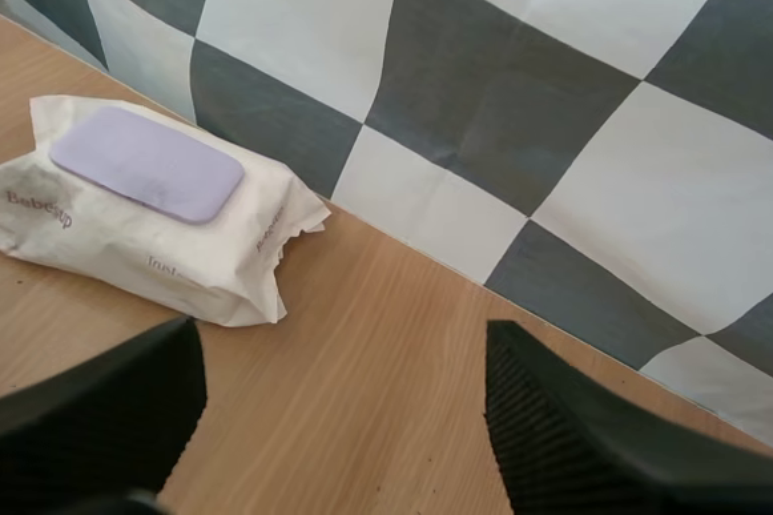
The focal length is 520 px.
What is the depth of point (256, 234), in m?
0.35
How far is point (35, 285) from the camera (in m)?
0.34
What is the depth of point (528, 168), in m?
0.38
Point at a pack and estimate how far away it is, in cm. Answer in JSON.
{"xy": [135, 237], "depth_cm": 31.9}
